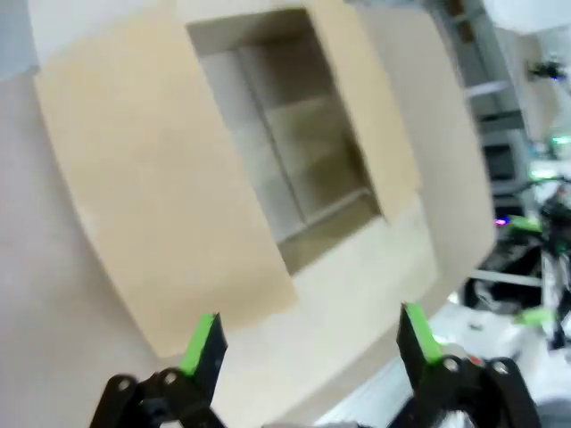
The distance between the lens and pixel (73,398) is 273 mm.
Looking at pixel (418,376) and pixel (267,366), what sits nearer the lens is pixel (418,376).
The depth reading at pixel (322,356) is 321 mm.
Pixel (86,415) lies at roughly 279 mm from the camera.
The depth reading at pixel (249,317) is 235 mm.
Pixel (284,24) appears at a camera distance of 341 mm.
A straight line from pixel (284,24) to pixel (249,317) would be 327 mm long.
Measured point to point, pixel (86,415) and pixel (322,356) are 290 mm apart.
